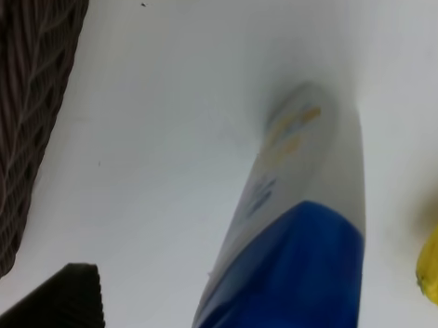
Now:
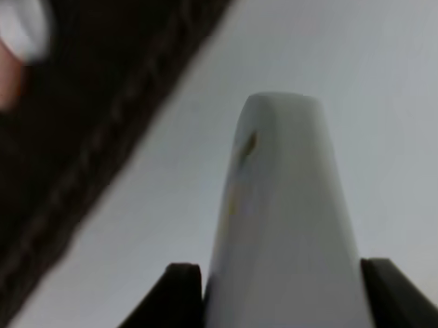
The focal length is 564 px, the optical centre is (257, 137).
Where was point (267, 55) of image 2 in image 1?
out of view
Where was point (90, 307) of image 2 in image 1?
[144, 253]
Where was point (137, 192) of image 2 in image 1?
[147, 137]
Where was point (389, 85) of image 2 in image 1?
out of view
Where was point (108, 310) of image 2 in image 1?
[161, 253]
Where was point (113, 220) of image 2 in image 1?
[136, 169]
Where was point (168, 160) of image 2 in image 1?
[165, 98]
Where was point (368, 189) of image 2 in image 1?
[376, 71]
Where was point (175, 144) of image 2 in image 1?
[165, 80]
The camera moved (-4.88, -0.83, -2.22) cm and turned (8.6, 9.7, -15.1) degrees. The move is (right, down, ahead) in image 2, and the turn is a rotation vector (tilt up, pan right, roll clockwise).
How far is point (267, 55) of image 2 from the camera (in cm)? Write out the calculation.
Match in image 1: out of view, so can't triangulate
Depth by eye ≈ 29.6 cm
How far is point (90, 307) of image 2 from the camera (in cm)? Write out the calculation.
Match in image 1: (144, 253)
Lens distortion: small
Without the rotation = (144, 253) rotated by (-8.6, -9.7, 15.1) degrees = (-7, 302)
Parallax in x = -7 - 90 = -97 px
Pixels from centre = -7 - 257 = -264 px
Depth = (focal length × move right - pixels from centre × move ahead) / parallax = (564 × (-4.88) - (-264) × (-2.22)) / (-97) = (-2752.32 - 586.08) / (-97) = -3338.4 / (-97) = 34.4 cm
